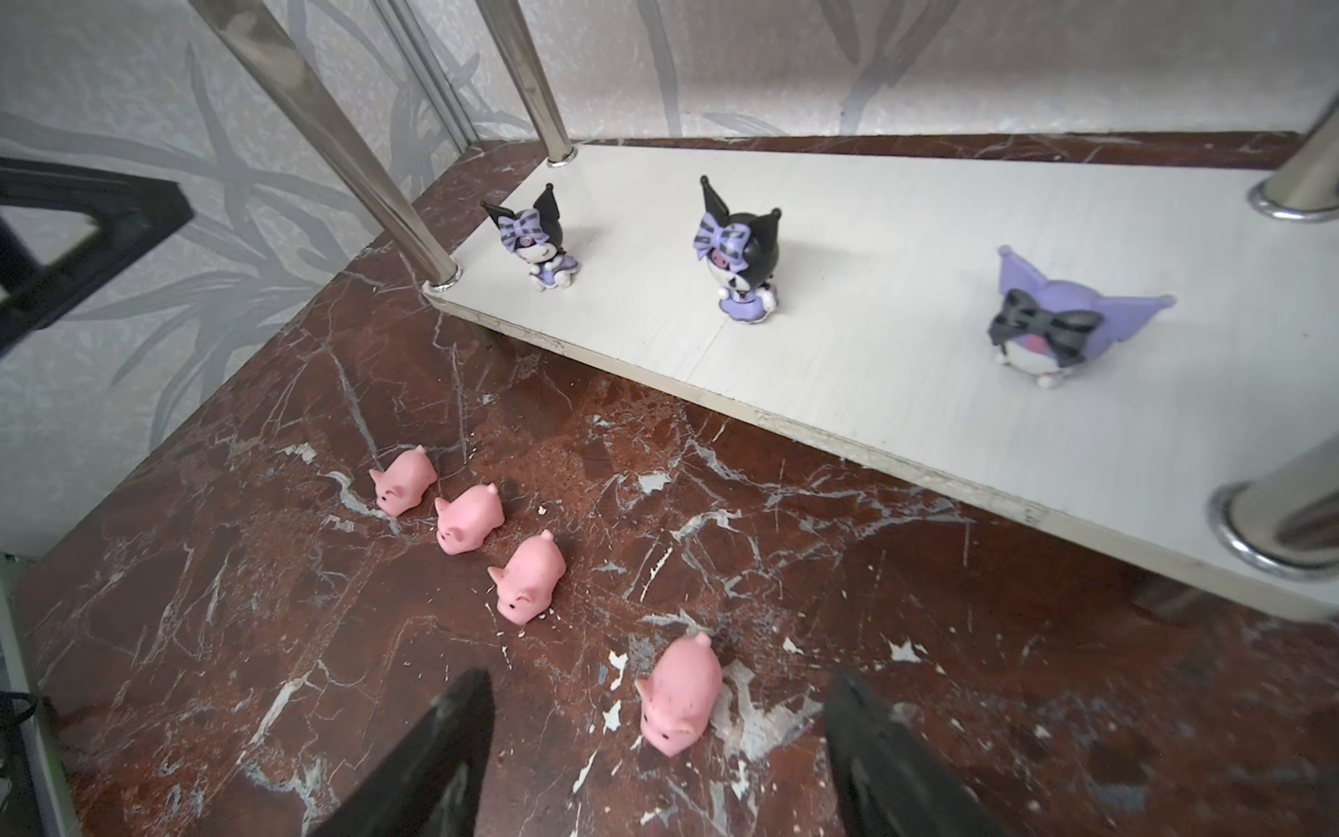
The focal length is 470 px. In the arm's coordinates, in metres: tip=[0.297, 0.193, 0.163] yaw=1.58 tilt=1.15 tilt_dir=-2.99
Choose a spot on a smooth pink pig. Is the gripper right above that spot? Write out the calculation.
Smooth pink pig: pixel (537, 565)
Spot straight below the gripper: (750, 757)
Error right in the picture ≈ -0.105 m
Error up in the picture ≈ 0.087 m
Picture right, in the arm's axes = (cos(yaw), sin(yaw)) = (cos(1.58), sin(1.58)) = (-0.009, 1.000)
Picture up, in the arm's axes = (-sin(yaw), cos(yaw)) = (-1.000, -0.009)
Move = error right · picture right + error up · picture up = -0.105 · (-0.009, 1.000) + 0.087 · (-1.000, -0.009) = (-0.086, -0.106) m
Goal = tip + move = (0.297, 0.193) + (-0.086, -0.106) = (0.211, 0.087) m
Length of the move = √((-0.086)² + (-0.106)²) = 0.136 m
Lined up (within 0.02 m)? 0.136 ≥ 0.02, so no
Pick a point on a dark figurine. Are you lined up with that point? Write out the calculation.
Dark figurine: pixel (736, 239)
Spot straight below the gripper: (750, 757)
Error right in the picture ≈ 0.035 m, after correcting for the viewing angle (in raw pixels, the point is left of the landing spot)
Error up in the picture ≈ 0.175 m
Picture right, in the arm's axes = (cos(yaw), sin(yaw)) = (cos(1.58), sin(1.58)) = (-0.009, 1.000)
Picture up, in the arm's axes = (-sin(yaw), cos(yaw)) = (-1.000, -0.009)
Move = error right · picture right + error up · picture up = 0.035 · (-0.009, 1.000) + 0.175 · (-1.000, -0.009) = (-0.175, 0.033) m
Goal = tip + move = (0.297, 0.193) + (-0.175, 0.033) = (0.122, 0.226) m
Length of the move = √((-0.175)² + 0.033²) = 0.178 m
Lined up (within 0.02 m)? 0.178 ≥ 0.02, so no
